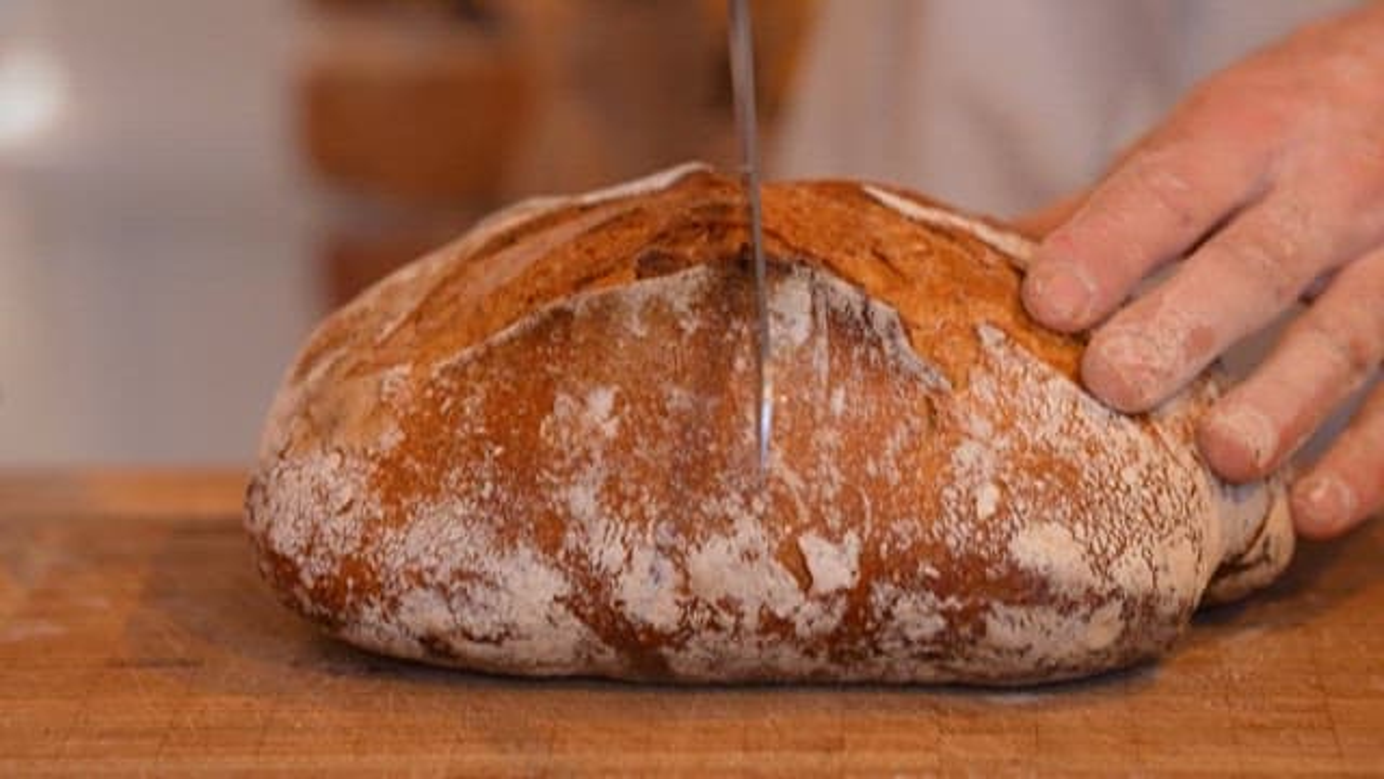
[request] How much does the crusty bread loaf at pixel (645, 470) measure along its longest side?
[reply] I'd put the crusty bread loaf at pixel (645, 470) at 260 millimeters.
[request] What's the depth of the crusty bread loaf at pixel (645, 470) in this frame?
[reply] Its depth is about 980 millimeters.
